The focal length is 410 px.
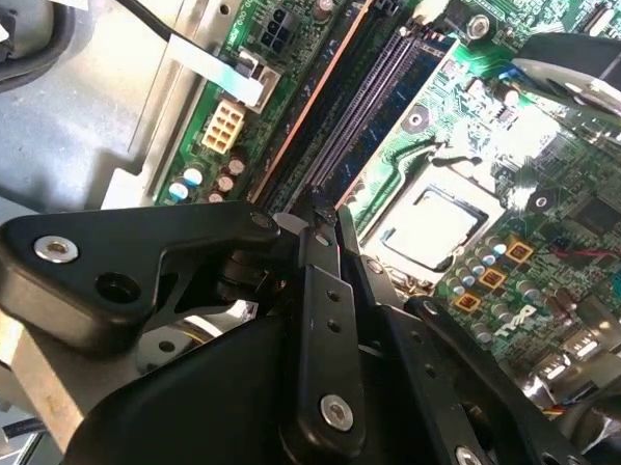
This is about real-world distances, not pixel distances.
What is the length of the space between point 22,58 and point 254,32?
9.4cm

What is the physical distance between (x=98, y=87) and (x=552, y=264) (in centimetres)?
23.4

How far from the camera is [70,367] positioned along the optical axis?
63 mm

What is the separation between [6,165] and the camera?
195 mm

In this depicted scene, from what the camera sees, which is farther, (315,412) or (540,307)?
(540,307)

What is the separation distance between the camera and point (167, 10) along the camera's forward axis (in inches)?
6.43

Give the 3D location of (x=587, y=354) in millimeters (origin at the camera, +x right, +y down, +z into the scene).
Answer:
(158, 70, 233)

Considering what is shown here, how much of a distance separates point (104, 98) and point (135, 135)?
20 mm

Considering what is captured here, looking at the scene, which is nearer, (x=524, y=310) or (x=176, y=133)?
(x=176, y=133)

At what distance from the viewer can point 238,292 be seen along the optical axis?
0.108 metres

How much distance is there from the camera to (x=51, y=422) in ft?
0.204

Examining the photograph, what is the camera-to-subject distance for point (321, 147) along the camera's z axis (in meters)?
0.170

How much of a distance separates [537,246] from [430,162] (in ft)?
0.255

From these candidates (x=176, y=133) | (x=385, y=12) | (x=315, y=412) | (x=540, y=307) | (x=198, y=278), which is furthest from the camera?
(x=540, y=307)

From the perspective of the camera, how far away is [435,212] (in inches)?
7.44

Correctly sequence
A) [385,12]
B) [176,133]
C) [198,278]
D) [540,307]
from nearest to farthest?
[198,278]
[385,12]
[176,133]
[540,307]

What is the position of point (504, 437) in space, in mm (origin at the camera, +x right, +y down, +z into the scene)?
(40, 43, 84)

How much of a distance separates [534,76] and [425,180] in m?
0.058

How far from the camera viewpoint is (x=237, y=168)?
167 millimetres

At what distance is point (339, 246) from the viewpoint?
5.35 inches

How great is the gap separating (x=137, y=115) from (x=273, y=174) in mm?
69

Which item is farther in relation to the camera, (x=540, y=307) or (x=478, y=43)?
(x=540, y=307)

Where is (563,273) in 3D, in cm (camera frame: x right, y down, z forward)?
(13.3, 2.2, 21.4)
